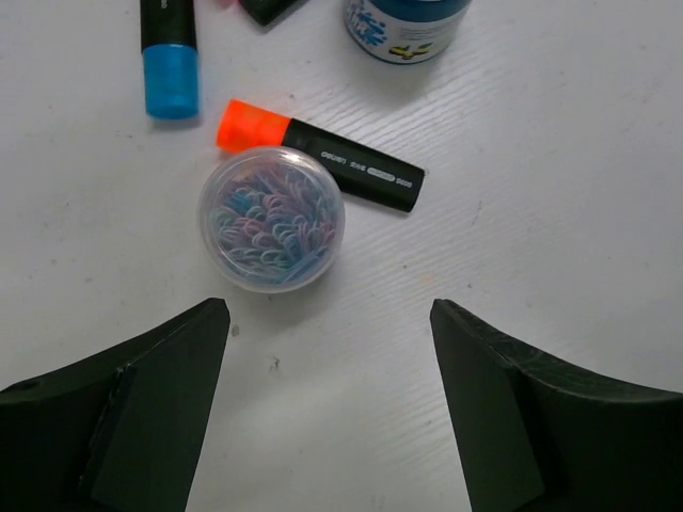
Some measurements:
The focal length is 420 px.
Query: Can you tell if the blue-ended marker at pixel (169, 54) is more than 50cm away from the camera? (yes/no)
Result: No.
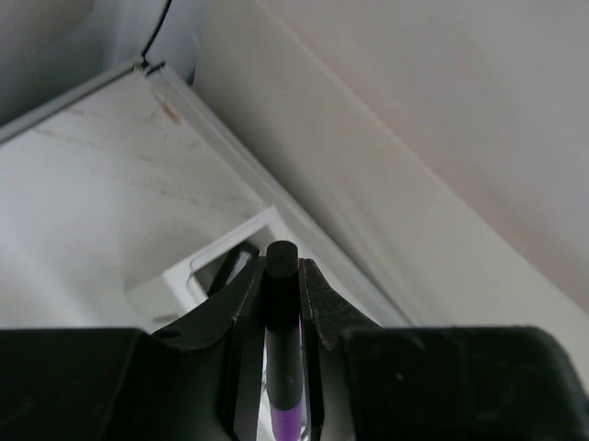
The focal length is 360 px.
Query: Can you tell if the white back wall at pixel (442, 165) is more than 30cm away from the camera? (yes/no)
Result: Yes.
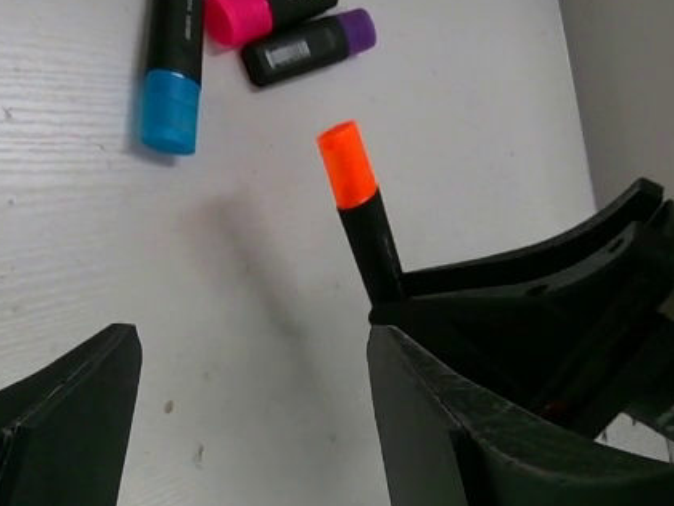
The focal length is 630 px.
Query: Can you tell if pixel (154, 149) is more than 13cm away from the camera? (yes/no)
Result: Yes.
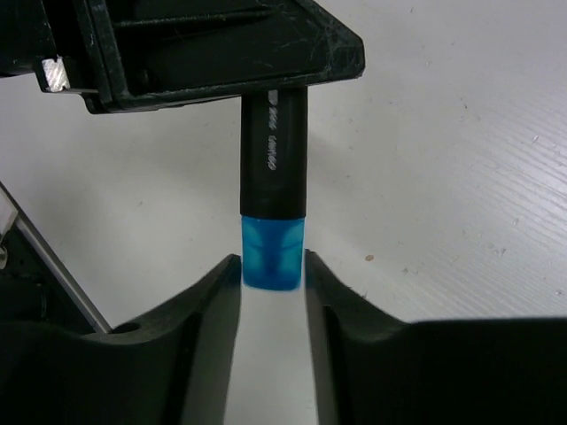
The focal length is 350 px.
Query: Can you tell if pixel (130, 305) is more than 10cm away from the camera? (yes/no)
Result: Yes.
